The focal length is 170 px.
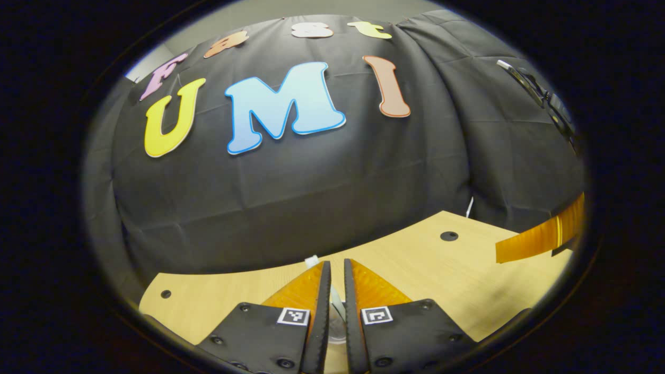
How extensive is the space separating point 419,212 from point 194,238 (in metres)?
0.91

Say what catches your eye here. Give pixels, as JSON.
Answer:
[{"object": "metal clamp", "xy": [535, 92]}, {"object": "clear cup", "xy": [337, 329]}]

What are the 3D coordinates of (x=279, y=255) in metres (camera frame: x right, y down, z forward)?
(-0.186, 0.271, 0.518)

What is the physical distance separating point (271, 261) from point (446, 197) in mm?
856

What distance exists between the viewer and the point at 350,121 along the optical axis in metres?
0.53

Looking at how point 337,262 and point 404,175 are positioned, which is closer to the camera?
point 337,262

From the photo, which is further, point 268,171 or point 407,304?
point 268,171

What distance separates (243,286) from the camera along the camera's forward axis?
1.143ft

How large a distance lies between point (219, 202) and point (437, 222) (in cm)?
81.9

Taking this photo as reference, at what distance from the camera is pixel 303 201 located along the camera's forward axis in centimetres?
52.5

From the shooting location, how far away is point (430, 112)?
2.080ft

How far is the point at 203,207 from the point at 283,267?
34.8 centimetres

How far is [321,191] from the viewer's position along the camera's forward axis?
537 mm

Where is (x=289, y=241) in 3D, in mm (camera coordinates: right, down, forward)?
(-144, 208, 525)

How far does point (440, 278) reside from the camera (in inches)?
11.53

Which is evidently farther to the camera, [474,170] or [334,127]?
[474,170]

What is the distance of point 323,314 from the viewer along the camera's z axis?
0.06 meters

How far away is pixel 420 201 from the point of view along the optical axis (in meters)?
0.66
